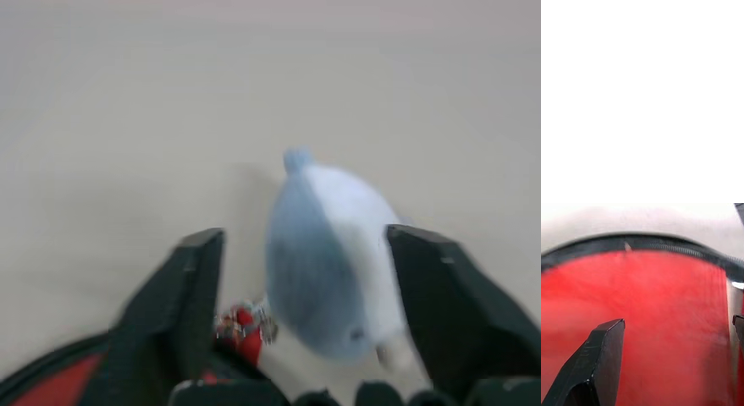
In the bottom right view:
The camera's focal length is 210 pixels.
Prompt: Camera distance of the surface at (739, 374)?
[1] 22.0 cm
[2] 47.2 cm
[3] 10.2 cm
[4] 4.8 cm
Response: [3] 10.2 cm

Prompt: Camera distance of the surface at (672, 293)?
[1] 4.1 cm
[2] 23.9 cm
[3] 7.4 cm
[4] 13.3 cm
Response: [4] 13.3 cm

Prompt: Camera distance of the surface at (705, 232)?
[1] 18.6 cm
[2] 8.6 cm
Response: [1] 18.6 cm

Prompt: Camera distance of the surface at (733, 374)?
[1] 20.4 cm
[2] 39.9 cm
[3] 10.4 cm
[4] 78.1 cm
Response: [3] 10.4 cm

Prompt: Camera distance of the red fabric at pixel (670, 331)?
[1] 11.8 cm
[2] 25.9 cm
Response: [1] 11.8 cm

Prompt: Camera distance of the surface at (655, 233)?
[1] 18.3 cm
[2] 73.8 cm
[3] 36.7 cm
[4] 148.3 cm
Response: [1] 18.3 cm

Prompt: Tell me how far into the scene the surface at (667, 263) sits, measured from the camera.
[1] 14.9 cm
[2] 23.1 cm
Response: [1] 14.9 cm

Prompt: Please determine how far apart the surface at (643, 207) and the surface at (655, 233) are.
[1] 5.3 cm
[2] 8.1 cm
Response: [1] 5.3 cm

